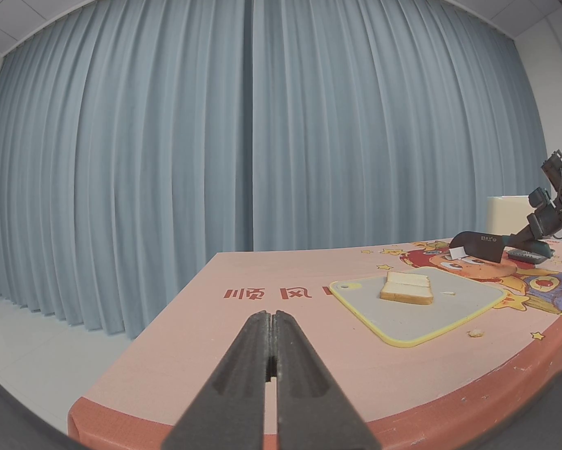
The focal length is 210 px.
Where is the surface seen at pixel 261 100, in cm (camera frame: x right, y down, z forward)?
(-10.0, -70.0, 107.9)

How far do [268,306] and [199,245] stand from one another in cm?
92.6

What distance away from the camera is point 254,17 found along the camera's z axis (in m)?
1.007

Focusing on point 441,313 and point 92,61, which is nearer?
point 441,313

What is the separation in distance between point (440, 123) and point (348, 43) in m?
0.835

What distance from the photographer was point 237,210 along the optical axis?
111.8 cm

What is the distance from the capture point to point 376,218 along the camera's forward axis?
1.211 metres

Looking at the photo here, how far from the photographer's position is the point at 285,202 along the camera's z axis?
1.168 meters

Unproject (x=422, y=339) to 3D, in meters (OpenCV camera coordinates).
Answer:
(0.157, 0.128, 0.200)

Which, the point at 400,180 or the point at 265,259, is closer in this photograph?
the point at 265,259

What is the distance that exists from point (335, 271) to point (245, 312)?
244 millimetres

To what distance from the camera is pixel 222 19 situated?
1010mm

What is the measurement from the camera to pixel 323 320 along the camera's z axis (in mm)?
271

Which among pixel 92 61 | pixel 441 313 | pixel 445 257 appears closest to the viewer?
pixel 441 313

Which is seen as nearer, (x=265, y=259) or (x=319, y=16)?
(x=265, y=259)

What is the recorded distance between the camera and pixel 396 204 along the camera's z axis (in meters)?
1.213

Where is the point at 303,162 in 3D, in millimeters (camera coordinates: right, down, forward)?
(133, -351, 1174)

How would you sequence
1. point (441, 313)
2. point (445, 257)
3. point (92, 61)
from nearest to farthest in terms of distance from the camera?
point (441, 313)
point (445, 257)
point (92, 61)

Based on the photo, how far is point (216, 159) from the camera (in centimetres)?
110.0

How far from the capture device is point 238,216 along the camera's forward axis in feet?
3.689

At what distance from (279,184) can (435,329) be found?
1.028 m

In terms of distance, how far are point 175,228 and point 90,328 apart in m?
1.074

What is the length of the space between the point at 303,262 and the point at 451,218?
1345 millimetres
